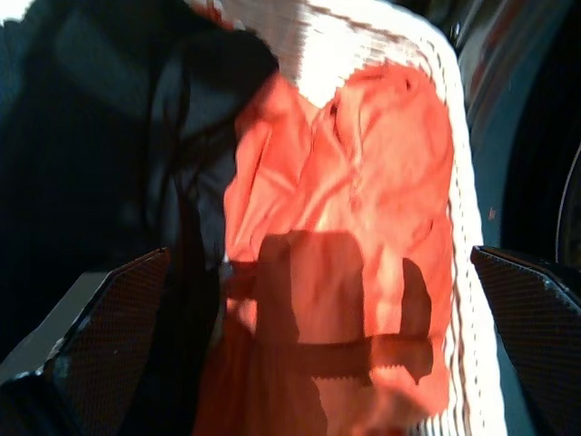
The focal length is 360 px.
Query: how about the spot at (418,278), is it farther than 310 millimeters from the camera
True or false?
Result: false
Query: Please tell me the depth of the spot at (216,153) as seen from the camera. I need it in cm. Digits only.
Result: 19
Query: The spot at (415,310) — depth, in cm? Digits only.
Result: 16
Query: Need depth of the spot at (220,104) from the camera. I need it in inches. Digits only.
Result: 7
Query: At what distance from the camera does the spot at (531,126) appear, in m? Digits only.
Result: 0.18
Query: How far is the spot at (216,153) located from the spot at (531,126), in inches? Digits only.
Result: 6
